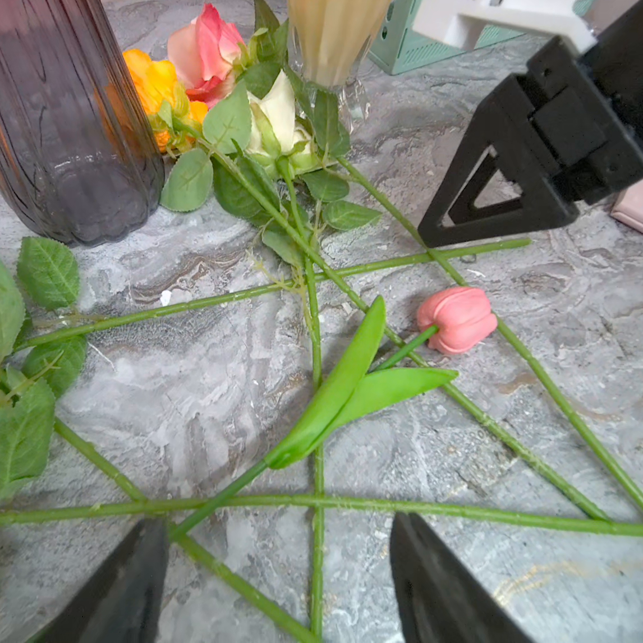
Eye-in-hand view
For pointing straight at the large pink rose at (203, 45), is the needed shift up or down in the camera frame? The answer is up.
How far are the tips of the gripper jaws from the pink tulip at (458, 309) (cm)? The pink tulip at (458, 309) is 16.1cm away.
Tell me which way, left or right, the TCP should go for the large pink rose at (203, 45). Easy: left.
